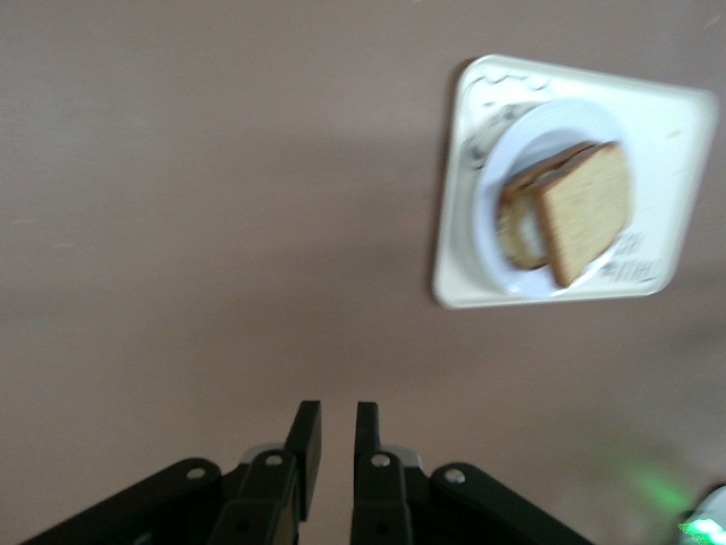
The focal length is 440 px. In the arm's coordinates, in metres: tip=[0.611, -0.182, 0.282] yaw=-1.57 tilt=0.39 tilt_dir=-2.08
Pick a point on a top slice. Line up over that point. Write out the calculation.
Top slice: at (584, 209)
Where the gripper would land: (254, 267)
Gap right in the image ≈ 0.346 m
Gap up in the image ≈ 0.043 m
Image right, in the arm's axes = (cos(yaw), sin(yaw)) = (cos(-1.57), sin(-1.57)) = (0.001, -1.000)
Image up, in the arm's axes = (-sin(yaw), cos(yaw)) = (1.000, 0.001)
Move = gap right * image right + gap up * image up = 0.346 * (0.001, -1.000) + 0.043 * (1.000, 0.001) = (0.043, -0.346) m
New position = tip + move = (0.611, -0.182) + (0.043, -0.346) = (0.654, -0.528) m
Length of the move = sqrt(0.043^2 + (-0.346)^2) = 0.349 m
Already lined up (within 0.02 m)? 0.349 >= 0.02, so no
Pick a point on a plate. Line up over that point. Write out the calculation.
Plate: at (512, 136)
Where the gripper would land: (254, 267)
Gap right in the image ≈ 0.285 m
Gap up in the image ≈ 0.120 m
Image right, in the arm's axes = (cos(yaw), sin(yaw)) = (cos(-1.57), sin(-1.57)) = (0.001, -1.000)
Image up, in the arm's axes = (-sin(yaw), cos(yaw)) = (1.000, 0.001)
Move = gap right * image right + gap up * image up = 0.285 * (0.001, -1.000) + 0.120 * (1.000, 0.001) = (0.120, -0.285) m
New position = tip + move = (0.611, -0.182) + (0.120, -0.285) = (0.731, -0.467) m
Length of the move = sqrt(0.120^2 + (-0.285)^2) = 0.309 m
Already lined up (within 0.02 m)? 0.309 >= 0.02, so no
